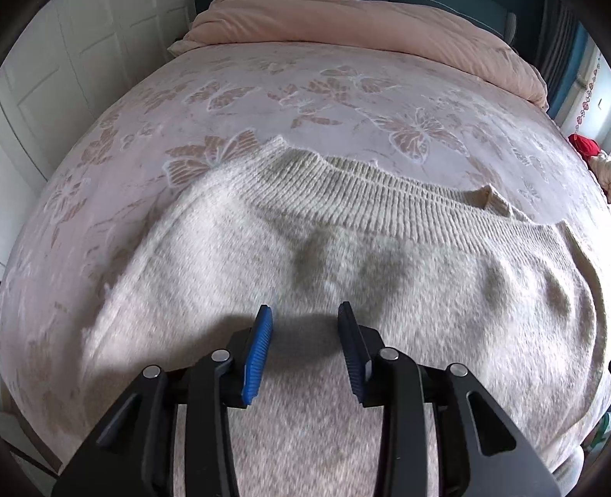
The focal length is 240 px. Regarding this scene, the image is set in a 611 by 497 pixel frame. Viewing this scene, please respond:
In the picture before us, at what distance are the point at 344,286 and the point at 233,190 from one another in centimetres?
10.0

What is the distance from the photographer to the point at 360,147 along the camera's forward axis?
23.7 cm

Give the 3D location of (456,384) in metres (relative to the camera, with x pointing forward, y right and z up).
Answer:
(0.057, 0.050, -0.044)

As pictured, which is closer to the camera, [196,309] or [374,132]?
[196,309]

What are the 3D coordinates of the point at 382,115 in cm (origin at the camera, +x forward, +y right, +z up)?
(28.5, 10.9, 18.8)

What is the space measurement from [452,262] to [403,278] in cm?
4.3

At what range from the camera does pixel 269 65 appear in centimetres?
38.5

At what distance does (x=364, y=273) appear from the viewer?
0.444 feet

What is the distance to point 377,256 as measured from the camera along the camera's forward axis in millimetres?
141

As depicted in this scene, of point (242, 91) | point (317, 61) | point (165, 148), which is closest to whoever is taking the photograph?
point (165, 148)

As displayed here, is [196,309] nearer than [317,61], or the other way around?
[196,309]

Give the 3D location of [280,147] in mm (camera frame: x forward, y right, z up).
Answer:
(187, -21, 85)

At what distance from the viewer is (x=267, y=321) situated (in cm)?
10.7

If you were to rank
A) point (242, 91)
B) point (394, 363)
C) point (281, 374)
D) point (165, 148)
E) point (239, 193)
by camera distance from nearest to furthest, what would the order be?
point (394, 363), point (281, 374), point (239, 193), point (165, 148), point (242, 91)

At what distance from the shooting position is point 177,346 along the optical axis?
105 mm

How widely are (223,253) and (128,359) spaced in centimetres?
8.8

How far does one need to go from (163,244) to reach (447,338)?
17.4 centimetres

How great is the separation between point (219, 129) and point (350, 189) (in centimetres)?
19.1

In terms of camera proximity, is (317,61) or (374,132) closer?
(374,132)

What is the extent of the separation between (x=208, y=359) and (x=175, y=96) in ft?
1.476

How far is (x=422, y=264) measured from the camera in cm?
13.5

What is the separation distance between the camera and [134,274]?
0.364 ft

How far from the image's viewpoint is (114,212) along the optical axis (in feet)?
0.615
